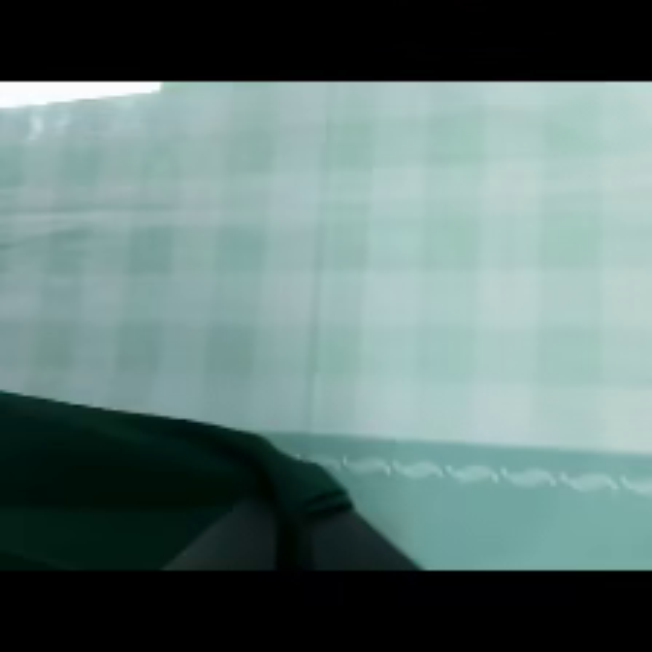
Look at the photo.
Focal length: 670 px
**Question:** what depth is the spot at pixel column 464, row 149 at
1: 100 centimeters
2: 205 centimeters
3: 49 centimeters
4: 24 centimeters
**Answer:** 3

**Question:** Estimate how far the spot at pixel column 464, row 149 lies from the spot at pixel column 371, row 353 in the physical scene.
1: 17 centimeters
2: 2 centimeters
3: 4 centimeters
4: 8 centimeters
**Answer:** 1

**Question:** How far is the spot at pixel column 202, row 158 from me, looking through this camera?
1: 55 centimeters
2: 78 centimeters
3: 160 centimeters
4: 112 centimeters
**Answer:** 1

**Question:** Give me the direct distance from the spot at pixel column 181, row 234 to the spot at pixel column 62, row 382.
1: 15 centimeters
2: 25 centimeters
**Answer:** 1

